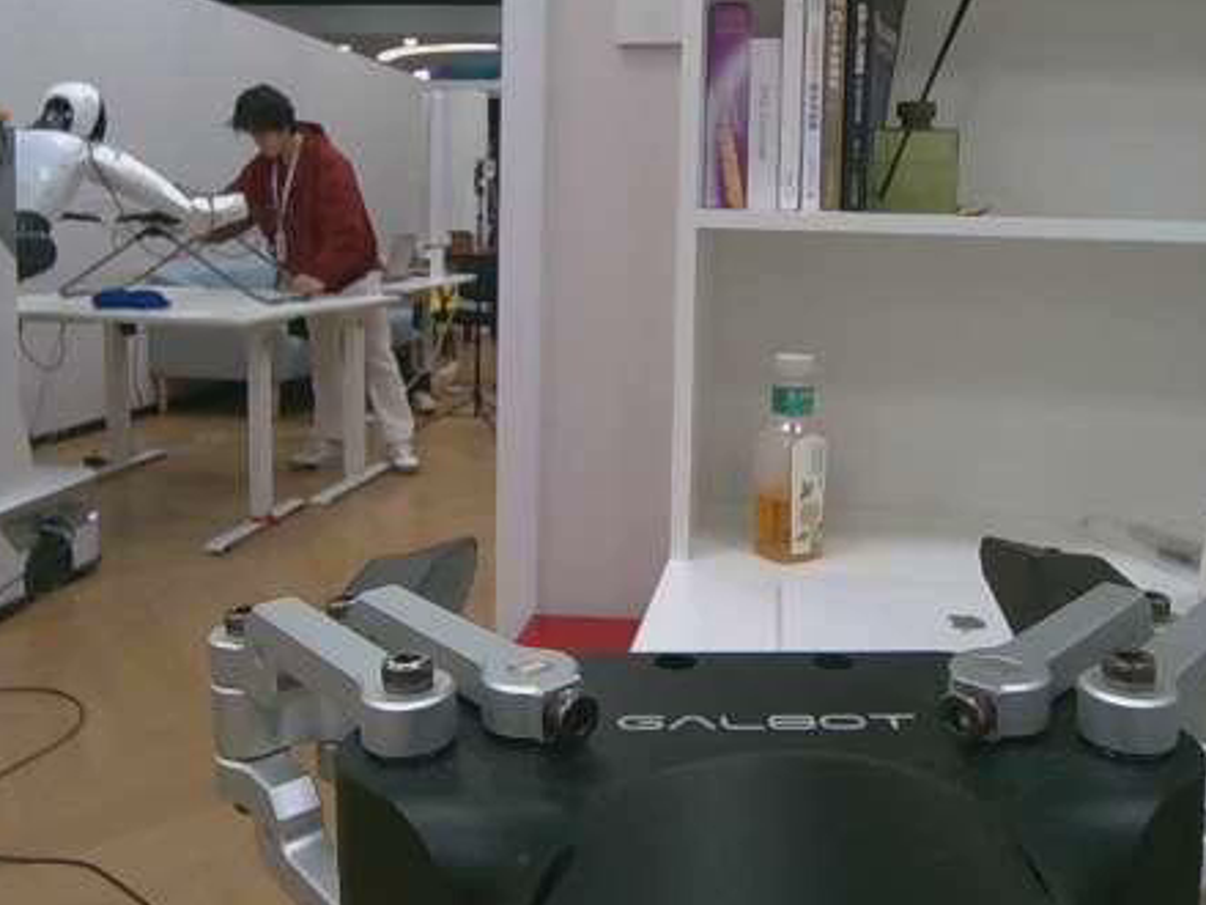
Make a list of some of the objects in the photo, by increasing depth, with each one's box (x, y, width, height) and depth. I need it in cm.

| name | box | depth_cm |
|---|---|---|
| orange juice bottle | [754, 351, 74, 211] | 104.4 |
| book | [746, 38, 35, 173] | 107.1 |
| book | [702, 3, 52, 205] | 107.3 |
| white table | [19, 288, 378, 266] | 339.9 |

